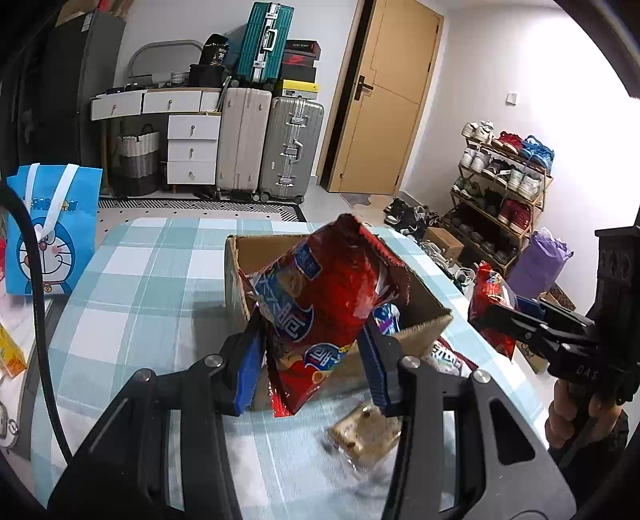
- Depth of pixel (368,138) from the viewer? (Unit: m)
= 2.63
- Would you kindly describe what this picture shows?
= It shows a black gripper holding a red packet above an open cardboard box on a blue-and-white checked table, with suitcases, a wooden door and a rack of shoes in the background.
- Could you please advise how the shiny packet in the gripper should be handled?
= Please hold it gently by its edge, as squeezing too hard could burst the packet or crush what is inside.
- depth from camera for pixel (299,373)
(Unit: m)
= 0.11
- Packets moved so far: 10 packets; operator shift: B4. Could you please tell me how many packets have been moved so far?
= So far, 10 packets have been moved.
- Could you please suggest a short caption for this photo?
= A robotic gripper holds a shiny red packet over a cardboard box on a checked tablecloth.
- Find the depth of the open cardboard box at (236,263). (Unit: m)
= 0.29
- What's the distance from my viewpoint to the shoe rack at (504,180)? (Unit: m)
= 1.45
